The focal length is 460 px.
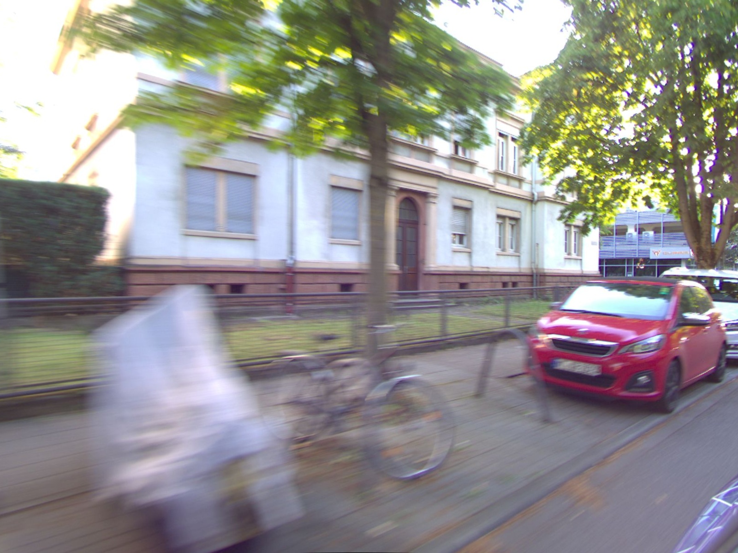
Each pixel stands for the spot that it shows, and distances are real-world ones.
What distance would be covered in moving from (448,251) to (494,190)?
174 inches

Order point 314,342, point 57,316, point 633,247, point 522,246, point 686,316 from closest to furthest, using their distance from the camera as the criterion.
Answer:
point 686,316
point 314,342
point 57,316
point 522,246
point 633,247

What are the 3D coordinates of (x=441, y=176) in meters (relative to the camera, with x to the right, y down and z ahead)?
(2.68, -3.59, 17.08)

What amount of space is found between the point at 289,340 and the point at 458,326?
4362mm

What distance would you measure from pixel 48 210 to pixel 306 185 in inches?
248

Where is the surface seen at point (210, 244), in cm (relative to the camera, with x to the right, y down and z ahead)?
(-408, -79, 1167)

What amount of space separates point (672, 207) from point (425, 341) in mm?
12547

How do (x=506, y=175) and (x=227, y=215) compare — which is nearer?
(x=227, y=215)

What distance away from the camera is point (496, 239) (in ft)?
65.9

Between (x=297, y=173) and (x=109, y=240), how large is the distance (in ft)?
17.4

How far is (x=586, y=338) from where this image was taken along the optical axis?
5262 millimetres

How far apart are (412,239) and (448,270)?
173cm

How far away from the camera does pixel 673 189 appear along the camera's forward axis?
51.4 ft

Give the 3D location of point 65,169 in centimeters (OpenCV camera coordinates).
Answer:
(-1126, -382, 1669)

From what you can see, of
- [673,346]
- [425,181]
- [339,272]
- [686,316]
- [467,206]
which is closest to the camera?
[673,346]

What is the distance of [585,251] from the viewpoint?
80.4 ft

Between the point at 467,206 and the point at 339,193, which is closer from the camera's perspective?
the point at 339,193

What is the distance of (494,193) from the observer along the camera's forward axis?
65.4ft

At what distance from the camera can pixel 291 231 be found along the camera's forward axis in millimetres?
12991

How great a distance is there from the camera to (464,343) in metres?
8.78

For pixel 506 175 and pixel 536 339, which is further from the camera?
pixel 506 175

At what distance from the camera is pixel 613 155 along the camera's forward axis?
15.7 m

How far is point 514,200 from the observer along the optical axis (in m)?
21.0
